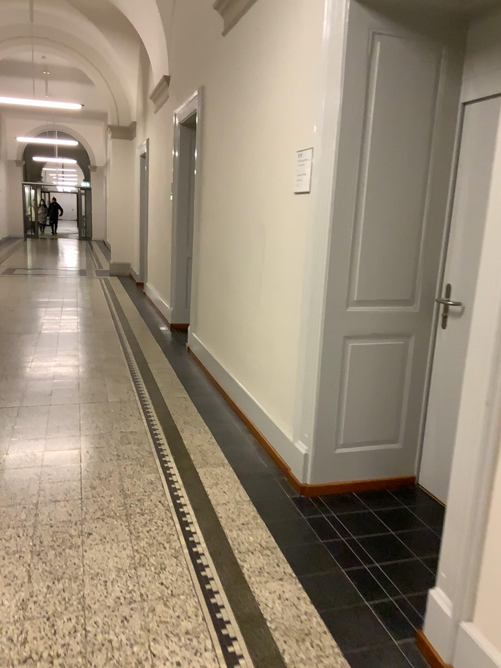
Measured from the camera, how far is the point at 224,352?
450cm

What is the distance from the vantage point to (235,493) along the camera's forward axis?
280cm

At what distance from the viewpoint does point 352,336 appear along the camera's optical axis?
8.93 feet

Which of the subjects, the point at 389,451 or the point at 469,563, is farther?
the point at 389,451

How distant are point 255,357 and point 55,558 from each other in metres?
1.83

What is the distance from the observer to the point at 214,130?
4.78m

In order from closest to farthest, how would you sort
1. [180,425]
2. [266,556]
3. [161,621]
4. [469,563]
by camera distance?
1. [469,563]
2. [161,621]
3. [266,556]
4. [180,425]

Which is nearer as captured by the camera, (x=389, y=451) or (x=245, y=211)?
(x=389, y=451)

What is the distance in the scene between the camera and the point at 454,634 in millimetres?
1719

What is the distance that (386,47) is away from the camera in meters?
2.47

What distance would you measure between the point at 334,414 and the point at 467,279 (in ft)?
3.03

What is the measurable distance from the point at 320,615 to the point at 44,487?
1.53 m

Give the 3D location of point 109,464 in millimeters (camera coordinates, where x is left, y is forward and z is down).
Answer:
(771, 3051, 760)

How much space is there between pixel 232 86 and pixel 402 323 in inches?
98.5

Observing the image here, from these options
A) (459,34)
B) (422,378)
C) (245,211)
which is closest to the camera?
(459,34)

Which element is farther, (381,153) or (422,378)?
(422,378)

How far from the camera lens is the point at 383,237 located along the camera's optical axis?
266 cm

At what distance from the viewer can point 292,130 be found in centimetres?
304

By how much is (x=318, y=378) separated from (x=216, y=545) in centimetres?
90

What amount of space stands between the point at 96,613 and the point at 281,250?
2072mm

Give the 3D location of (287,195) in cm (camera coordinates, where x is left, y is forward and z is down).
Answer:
(-21, 312, -74)

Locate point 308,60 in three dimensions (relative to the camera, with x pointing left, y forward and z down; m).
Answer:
(-0.30, 2.81, -1.35)

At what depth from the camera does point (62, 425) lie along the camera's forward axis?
3.57 metres
